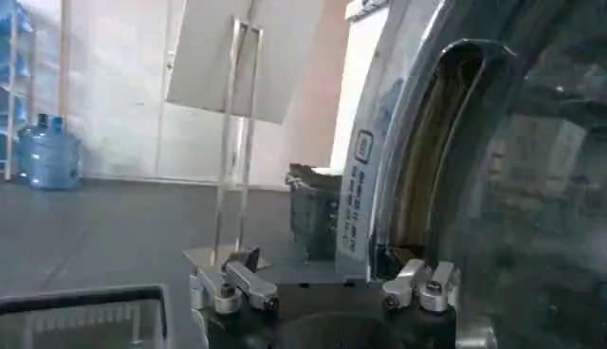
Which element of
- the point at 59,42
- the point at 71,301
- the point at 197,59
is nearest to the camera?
the point at 71,301

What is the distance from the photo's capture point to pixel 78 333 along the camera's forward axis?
1.843 feet

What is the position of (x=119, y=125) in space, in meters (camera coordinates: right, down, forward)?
(-1.620, -0.474, 2.684)

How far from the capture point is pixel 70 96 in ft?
8.10

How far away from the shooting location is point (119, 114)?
8.768ft

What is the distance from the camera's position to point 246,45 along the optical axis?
4.090 ft

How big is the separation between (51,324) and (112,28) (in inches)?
107.87

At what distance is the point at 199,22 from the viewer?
3.633 feet

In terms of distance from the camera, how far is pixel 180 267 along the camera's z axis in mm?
1185

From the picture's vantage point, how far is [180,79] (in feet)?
3.74

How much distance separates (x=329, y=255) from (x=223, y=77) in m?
0.88

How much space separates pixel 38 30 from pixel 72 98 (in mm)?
490

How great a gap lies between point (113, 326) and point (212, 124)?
8.692 feet

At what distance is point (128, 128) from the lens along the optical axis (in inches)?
107.23

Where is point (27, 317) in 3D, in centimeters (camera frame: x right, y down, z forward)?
(-47.7, 23.2, 53.0)

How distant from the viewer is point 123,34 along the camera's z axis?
2.59 m

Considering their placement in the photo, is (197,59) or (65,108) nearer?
(197,59)

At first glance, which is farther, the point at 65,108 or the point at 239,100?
the point at 65,108

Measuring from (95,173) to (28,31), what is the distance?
1.10m

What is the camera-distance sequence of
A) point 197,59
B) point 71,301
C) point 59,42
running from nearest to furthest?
1. point 71,301
2. point 197,59
3. point 59,42

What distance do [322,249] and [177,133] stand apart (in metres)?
2.12

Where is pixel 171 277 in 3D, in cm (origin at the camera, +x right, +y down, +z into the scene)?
(-47.8, 33.9, 109.8)

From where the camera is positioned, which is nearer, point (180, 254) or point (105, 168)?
point (180, 254)
